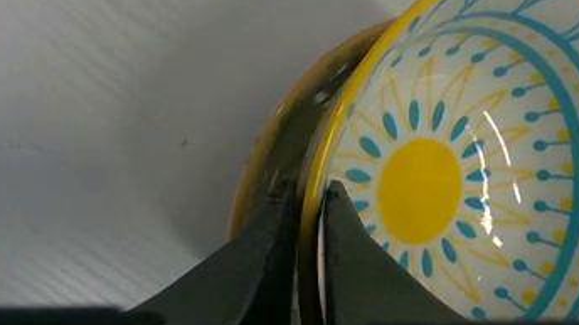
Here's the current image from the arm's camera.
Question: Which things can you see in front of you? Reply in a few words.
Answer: Patterned bowl, another dish, pale surface, gripper fingers

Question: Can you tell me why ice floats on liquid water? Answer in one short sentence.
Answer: Ice floats because it is less dense than liquid water.

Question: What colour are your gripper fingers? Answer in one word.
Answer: Black

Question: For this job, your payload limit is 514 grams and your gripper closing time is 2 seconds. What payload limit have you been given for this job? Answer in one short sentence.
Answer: My payload limit for this job is 514 grams.

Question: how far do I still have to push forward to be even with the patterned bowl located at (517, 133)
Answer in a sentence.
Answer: Looking down the gripper's axis, the fingertips are behind the patterned bowl located at (517, 133) by 4.9 cm.

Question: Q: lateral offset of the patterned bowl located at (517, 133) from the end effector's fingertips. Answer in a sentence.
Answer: Measured left/right from the fingertips, the patterned bowl located at (517, 133) sits 6.2 cm right.

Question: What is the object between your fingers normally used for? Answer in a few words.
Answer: Holding or serving food

